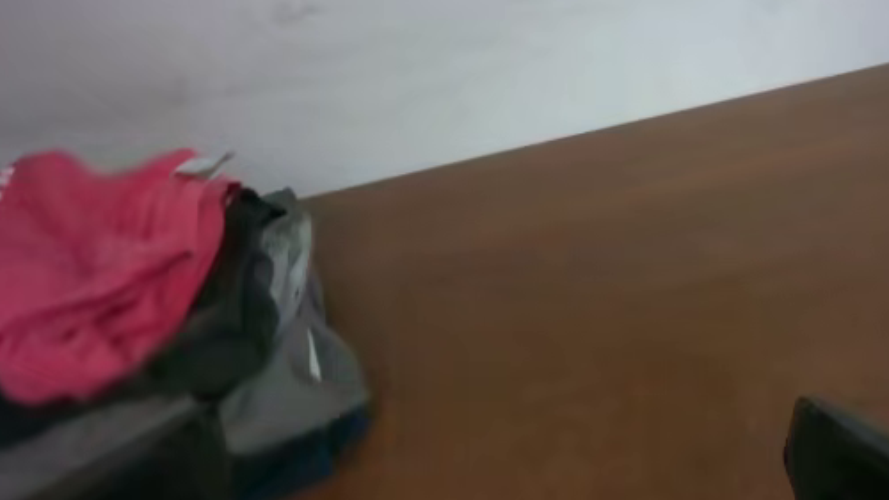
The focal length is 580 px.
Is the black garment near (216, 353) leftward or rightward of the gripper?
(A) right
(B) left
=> B
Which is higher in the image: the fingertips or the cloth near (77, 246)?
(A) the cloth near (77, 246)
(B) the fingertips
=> A
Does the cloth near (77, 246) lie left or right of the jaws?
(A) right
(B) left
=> B
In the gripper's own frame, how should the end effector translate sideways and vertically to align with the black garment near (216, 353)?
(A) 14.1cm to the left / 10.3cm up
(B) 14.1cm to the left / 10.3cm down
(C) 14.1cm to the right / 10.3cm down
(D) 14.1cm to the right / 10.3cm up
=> B
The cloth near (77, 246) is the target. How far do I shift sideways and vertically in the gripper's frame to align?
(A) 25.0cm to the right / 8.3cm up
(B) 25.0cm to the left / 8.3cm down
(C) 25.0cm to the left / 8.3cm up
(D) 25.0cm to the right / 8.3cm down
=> B
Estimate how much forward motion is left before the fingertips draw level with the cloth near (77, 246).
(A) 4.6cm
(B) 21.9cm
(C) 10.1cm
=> B
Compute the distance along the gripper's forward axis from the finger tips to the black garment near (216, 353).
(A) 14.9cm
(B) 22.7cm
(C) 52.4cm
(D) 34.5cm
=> A
